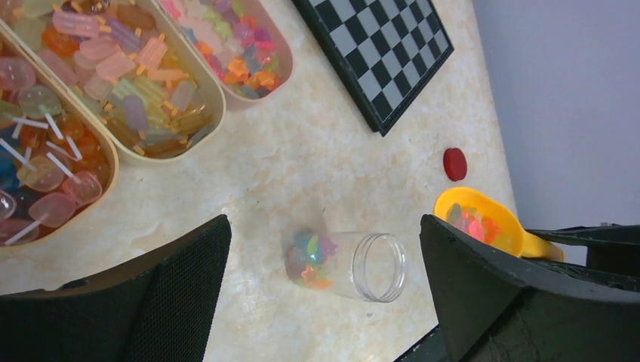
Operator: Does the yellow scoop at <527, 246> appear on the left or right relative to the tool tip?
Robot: right
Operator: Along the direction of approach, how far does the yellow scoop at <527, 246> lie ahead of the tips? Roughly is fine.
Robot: 7 centimeters
